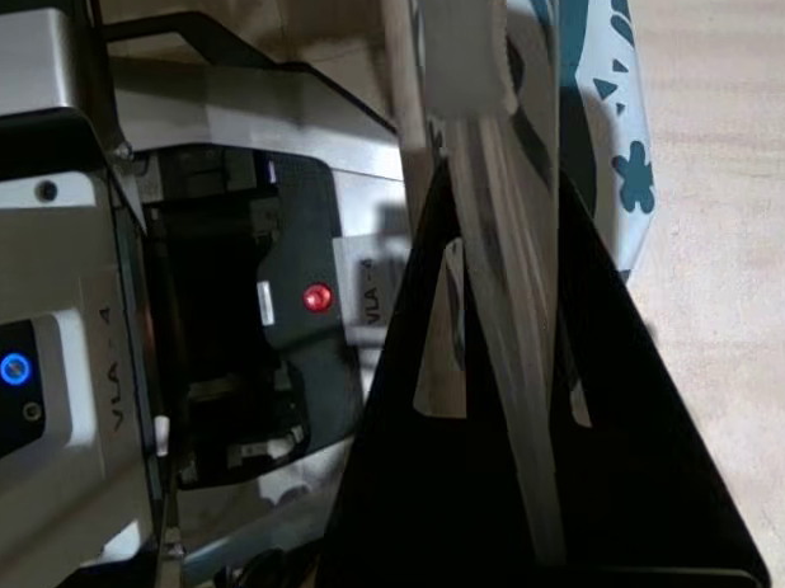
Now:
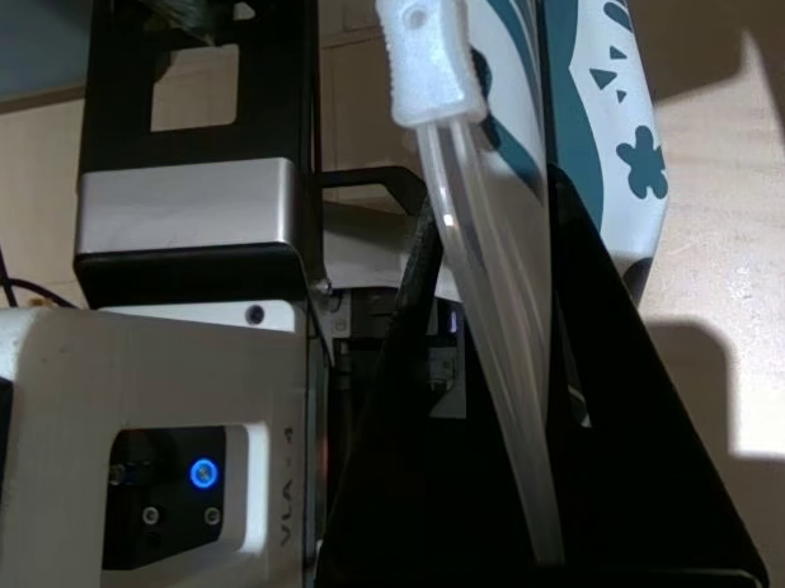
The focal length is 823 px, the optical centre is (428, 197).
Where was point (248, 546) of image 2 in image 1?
[78, 438]
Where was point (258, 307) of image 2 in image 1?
[48, 183]
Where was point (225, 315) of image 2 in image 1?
[8, 196]
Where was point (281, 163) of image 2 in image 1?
[50, 15]
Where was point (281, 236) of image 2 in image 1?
[63, 100]
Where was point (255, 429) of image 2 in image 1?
[66, 316]
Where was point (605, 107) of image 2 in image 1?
moved
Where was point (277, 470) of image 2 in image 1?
[98, 354]
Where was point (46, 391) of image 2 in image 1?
out of view
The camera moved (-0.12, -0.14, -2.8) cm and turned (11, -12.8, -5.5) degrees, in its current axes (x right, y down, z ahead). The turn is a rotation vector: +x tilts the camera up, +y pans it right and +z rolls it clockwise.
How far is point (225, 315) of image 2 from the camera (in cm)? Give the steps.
Same point in image 1: (8, 196)
Lens distortion: small
With the camera's turn undone = (8, 196) rotated by (-11, 12.8, 5.5) degrees = (210, 320)
Shift in x = 210 − 225 = -15 px
Pixels from centre = 210 − 428 = -218 px
Depth = (focal length × move right − pixels from centre × move ahead) ÷ shift = (823 × (-0.12) − (-218) × (-2.8)) ÷ (-15) = (-98.76 − 610.4) ÷ (-15) = -709.16 ÷ (-15) = 47.3 cm
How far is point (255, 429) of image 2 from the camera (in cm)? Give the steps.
Same point in image 1: (66, 316)
Lens distortion: small
With the camera's turn undone = (66, 316) rotated by (-11, 12.8, 5.5) degrees = (242, 443)
Shift in y = 443 − 429 = 14 px
Pixels from centre = 443 − 197 = 246 px
Depth = (focal length × move down − pixels from centre × move ahead) ÷ shift = (823 × (-0.14) − 246 × (-2.8)) ÷ 14 = (-115.22 − (-688.8)) ÷ 14 = 573.58 ÷ 14 = 41.0 cm
